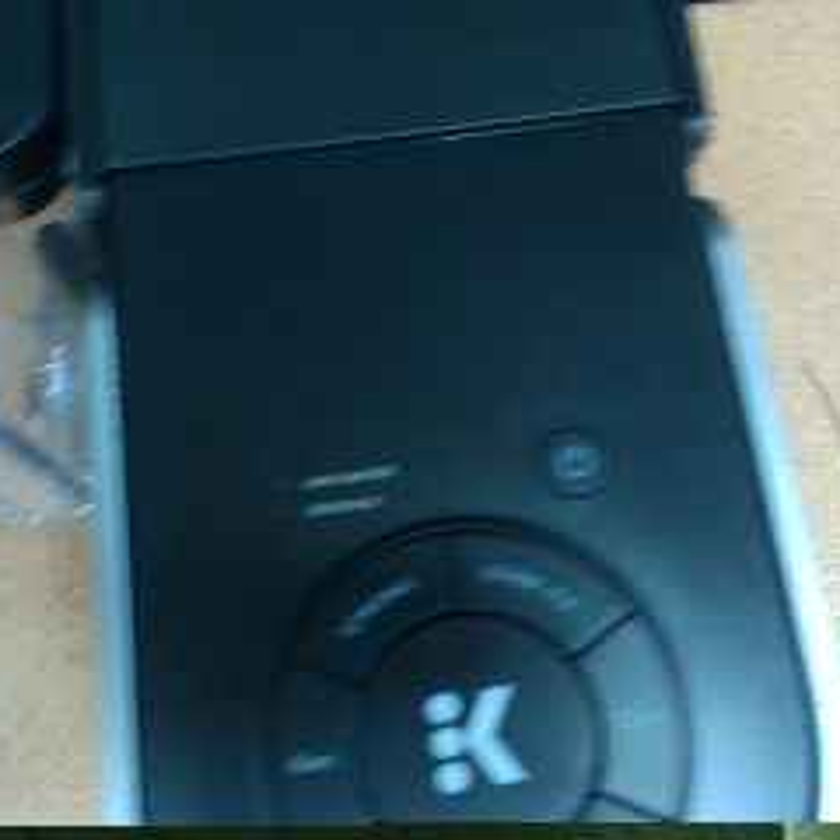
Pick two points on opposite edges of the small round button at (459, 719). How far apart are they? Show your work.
True span ≈ 3.6 cm
Edge pixels: (365, 719), (589, 719)
Span in the image = 589 - 365 = 224 px
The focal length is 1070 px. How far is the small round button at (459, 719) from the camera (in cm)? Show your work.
Depth = focal length · true span / span in the image = 1070 · 3.6 / 224 = 17.2 cm
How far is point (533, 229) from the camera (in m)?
0.196
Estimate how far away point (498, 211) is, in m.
0.197
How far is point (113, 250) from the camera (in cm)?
19.7
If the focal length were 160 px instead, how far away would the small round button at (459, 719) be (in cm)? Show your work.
Depth = focal length · true span / span in the image = 160 · 3.6 / 224 = 2.6 cm
